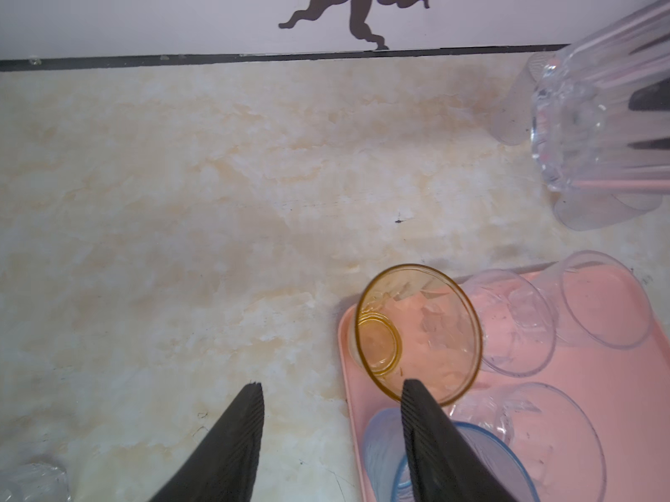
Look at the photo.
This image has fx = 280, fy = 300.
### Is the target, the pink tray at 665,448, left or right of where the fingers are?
right

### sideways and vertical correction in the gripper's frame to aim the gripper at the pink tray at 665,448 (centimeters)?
35.1 cm right, then 22.8 cm down

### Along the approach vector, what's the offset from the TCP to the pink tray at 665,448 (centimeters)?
10.4 cm

